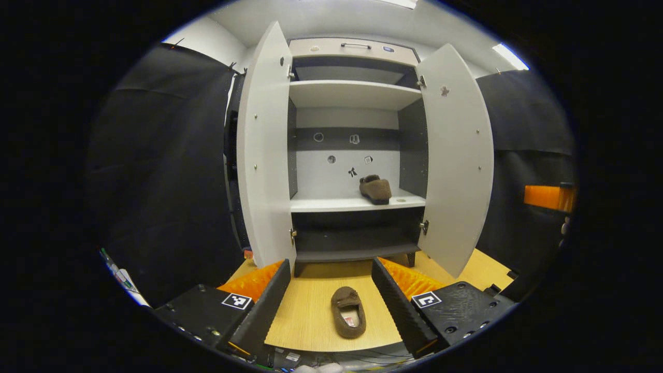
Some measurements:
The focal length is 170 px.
Operator: How much distance separates the camera from pixel (x=354, y=94)?
Robot: roughly 52.0cm
Operator: Estimate the camera's range to pixel (x=307, y=170).
Robot: roughly 75.2cm
Operator: So how far is pixel (x=411, y=104) from pixel (x=318, y=193)?
Robot: roughly 62.7cm
Operator: Hey, which is nearer the camera, pixel (x=363, y=226) or pixel (x=292, y=311)?
Robot: pixel (x=292, y=311)
Operator: Estimate the depth separation of pixel (x=397, y=158) relative to pixel (x=411, y=104).
Robot: roughly 22.3cm
